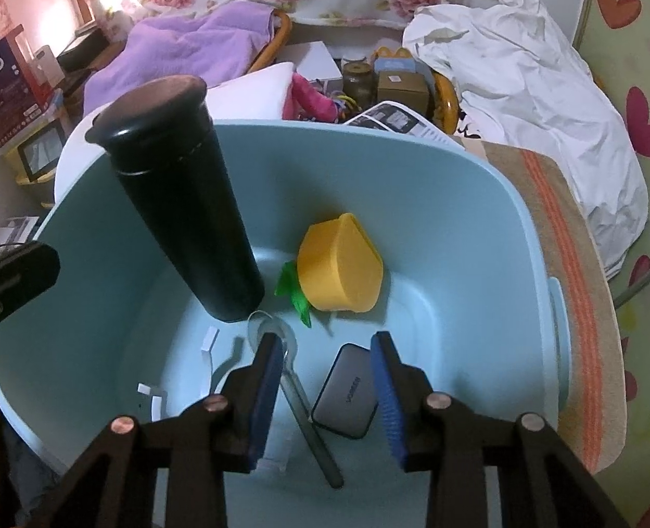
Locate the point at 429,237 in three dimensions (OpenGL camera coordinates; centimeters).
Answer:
(8.5, 2.2, -25.2)

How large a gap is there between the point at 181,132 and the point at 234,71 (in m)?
0.651

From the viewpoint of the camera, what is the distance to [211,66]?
26.67 inches

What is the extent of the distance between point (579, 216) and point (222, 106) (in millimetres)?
515

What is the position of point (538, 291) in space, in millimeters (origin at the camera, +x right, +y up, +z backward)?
(107, -14, -134)

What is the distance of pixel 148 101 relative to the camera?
0.424 ft

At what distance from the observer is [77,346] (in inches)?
8.13

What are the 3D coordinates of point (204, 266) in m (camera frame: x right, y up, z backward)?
(-0.087, -0.002, -0.220)

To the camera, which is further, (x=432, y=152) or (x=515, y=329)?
(x=432, y=152)

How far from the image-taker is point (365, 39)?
0.872 m

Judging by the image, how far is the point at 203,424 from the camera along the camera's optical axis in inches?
2.80

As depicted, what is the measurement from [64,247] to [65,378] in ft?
0.352

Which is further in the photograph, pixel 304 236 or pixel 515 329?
pixel 304 236

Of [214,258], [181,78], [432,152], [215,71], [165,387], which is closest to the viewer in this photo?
[181,78]

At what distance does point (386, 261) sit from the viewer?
0.980ft

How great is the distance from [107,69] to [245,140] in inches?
35.27

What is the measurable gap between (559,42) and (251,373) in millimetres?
1076

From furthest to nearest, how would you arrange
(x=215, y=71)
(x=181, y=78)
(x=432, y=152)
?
(x=215, y=71) > (x=432, y=152) > (x=181, y=78)

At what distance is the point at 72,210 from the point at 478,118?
67.0cm

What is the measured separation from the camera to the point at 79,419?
173 millimetres

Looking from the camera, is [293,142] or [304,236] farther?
[304,236]

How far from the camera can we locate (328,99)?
1.267ft

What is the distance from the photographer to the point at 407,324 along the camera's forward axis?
28.6 centimetres
